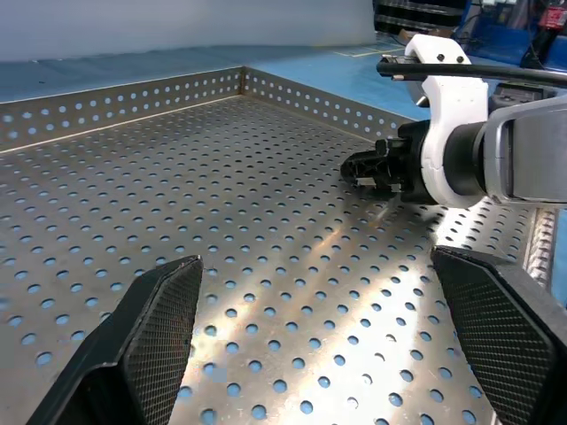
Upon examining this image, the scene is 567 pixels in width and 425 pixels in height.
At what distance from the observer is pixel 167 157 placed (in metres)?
0.32

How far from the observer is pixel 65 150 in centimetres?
30.6

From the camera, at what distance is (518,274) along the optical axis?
0.07 m

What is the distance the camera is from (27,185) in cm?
25.8

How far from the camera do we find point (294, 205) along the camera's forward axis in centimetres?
28.3

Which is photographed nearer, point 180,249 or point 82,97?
point 180,249

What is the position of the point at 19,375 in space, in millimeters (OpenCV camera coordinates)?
(-116, 71, 151)

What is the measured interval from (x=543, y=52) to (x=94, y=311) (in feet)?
4.38

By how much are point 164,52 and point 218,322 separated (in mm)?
564

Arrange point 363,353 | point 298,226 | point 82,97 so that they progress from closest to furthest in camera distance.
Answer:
point 363,353 → point 298,226 → point 82,97

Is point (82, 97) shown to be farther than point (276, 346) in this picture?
Yes

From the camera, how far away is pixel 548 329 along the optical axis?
0.06 m

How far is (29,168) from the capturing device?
27.7 centimetres

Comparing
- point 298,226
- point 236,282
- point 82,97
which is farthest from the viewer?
point 82,97

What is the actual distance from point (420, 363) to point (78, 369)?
169 millimetres

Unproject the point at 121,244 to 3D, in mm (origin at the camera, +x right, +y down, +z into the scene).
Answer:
(-104, 20, 224)

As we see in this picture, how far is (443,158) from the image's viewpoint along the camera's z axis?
0.23 m

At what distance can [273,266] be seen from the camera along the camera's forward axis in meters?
0.22

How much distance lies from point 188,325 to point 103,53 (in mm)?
586

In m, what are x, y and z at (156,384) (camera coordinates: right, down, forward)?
(-0.026, 0.034, 0.070)

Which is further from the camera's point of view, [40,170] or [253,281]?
[40,170]

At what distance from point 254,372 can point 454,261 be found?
11.3 cm
